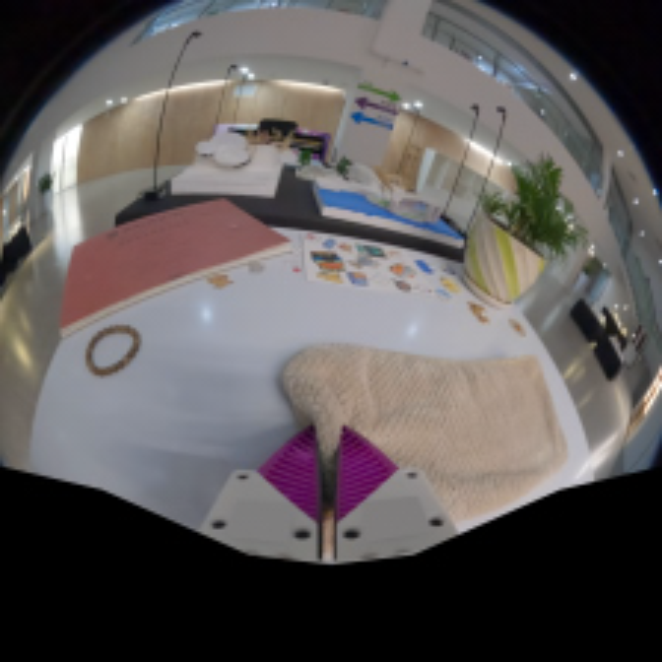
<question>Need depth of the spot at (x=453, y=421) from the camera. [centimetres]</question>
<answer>21.6 centimeters</answer>
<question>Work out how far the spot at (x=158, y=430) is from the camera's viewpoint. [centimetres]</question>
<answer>16.0 centimeters</answer>
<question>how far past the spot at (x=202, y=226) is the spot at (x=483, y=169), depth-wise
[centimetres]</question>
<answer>419.4 centimeters</answer>
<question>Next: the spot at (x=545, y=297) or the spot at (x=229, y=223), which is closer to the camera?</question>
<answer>The spot at (x=229, y=223)</answer>
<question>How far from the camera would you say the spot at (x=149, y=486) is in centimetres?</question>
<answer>12.5 centimeters</answer>
